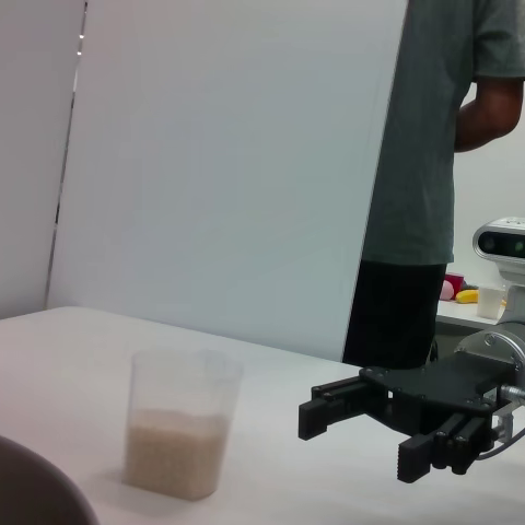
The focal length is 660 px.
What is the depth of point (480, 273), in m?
2.33
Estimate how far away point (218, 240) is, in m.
0.83
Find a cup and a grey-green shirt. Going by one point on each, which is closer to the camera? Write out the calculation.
Cup: pixel (181, 420), depth ≈ 40.9 cm
Grey-green shirt: pixel (446, 164), depth ≈ 94.0 cm
Comparison: 40.9 < 94.0
Closer to the camera: cup
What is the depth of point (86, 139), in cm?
84.0
